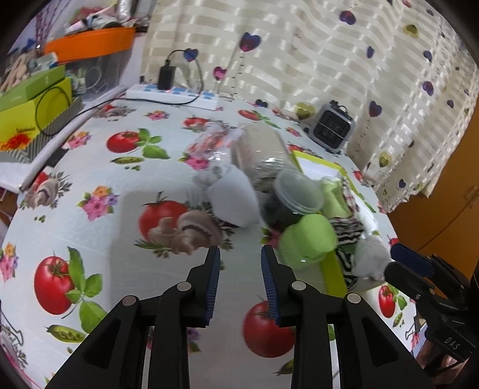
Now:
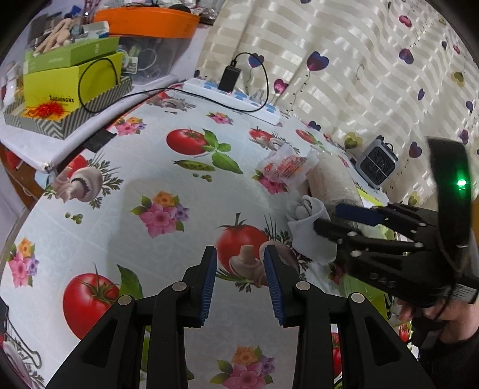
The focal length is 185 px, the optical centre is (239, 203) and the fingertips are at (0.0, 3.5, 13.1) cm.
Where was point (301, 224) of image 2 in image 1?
[213, 190]
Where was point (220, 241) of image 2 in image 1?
[141, 217]
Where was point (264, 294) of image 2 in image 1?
[183, 261]
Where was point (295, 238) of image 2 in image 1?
[213, 205]
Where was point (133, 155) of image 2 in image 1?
[80, 162]
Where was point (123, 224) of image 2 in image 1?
[72, 216]
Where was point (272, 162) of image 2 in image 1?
[197, 142]
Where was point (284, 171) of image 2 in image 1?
[206, 148]
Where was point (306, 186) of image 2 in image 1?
[234, 158]
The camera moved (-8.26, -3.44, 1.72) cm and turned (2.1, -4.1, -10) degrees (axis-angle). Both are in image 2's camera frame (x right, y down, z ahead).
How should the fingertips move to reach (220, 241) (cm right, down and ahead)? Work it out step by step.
Same point in image 1: (141, 217)
Lens distortion: too large to triangulate
Depth ≈ 18.7 cm
Right of the camera = (x - centre x) × depth / focal length = (220 - 239) × 18.7 / 185 = -1.9 cm
Down from the camera = (y - centre y) × depth / focal length = (241 - 203) × 18.7 / 185 = 3.8 cm
From the fingertips = (right, down, depth) - fingertips = (-1.9, 3.8, 18.7) - (0.0, 3.5, 13.1) = (-1.9, 0.3, 5.6) cm
Would closing now pinch that exact spot? no
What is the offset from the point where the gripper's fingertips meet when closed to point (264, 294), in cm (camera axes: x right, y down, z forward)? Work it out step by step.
Same point in image 1: (183, 261)
Lens distortion: too large to triangulate
Depth ≈ 16.8 cm
Right of the camera ≈ 2.5 cm
Down from the camera ≈ 9.2 cm
From the fingertips = (right, down, depth) - fingertips = (2.5, 9.2, 16.8) - (0.0, 3.5, 13.1) = (2.5, 5.7, 3.7) cm
Would closing now pinch that exact spot? no
